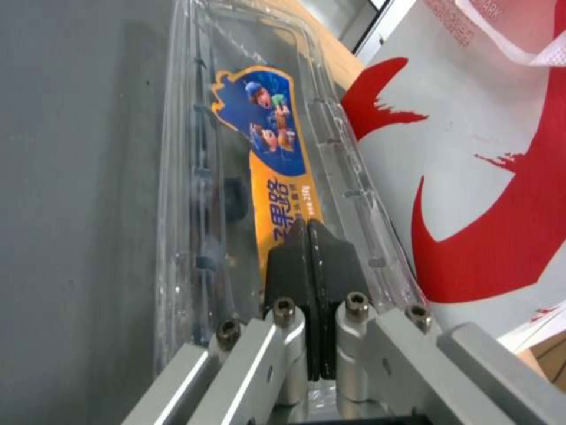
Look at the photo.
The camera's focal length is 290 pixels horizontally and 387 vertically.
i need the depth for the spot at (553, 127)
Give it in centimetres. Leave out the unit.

21.7

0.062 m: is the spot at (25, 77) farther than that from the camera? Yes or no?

Yes

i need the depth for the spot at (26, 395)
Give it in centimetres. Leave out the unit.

8.3

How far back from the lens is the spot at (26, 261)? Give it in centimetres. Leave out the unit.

9.7

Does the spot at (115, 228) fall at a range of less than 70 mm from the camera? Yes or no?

No

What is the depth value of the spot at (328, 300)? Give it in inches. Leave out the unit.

4.1

